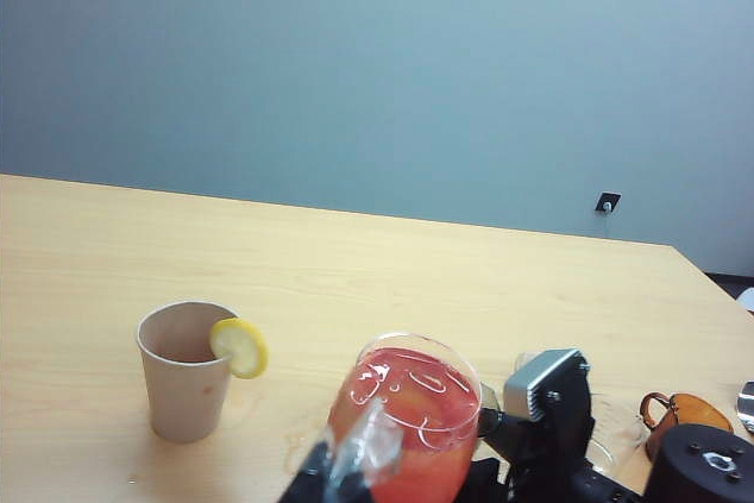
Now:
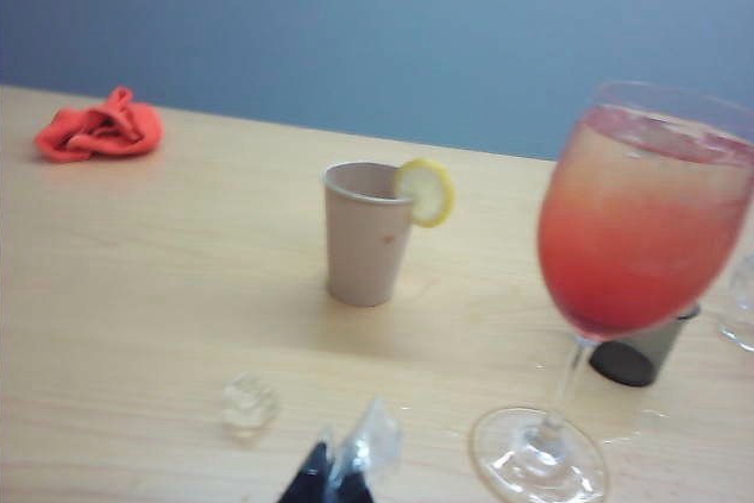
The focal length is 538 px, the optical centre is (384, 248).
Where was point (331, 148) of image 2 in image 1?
[163, 217]
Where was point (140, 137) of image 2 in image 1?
out of view
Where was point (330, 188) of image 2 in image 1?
[144, 351]
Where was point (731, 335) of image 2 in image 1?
hidden
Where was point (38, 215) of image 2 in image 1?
out of view
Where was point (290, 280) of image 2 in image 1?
[111, 417]
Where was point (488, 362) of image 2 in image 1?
hidden
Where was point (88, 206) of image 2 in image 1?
out of view
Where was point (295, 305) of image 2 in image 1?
[116, 452]
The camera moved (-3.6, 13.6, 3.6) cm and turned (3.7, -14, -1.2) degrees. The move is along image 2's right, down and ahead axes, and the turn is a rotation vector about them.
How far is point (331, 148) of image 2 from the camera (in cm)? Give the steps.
Match in image 1: (163, 217)
Lens distortion: small
Without the rotation = (163, 217) rotated by (-3.7, 14, 1.2) degrees = (306, 250)
Disparity in y = 250 − 148 = 102 px
Pixels from centre = 250 − 248 = 2 px
Depth = (focal length × move down − pixels from centre × move ahead) ÷ disparity = (538 × 13.6 − 2 × 3.6) ÷ 102 = (7316.8 − 7.2) ÷ 102 = 7309.6 ÷ 102 = 71.7 cm
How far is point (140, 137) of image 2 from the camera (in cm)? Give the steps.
Match in image 1: out of view, so can't triangulate
Depth ≈ 60.1 cm
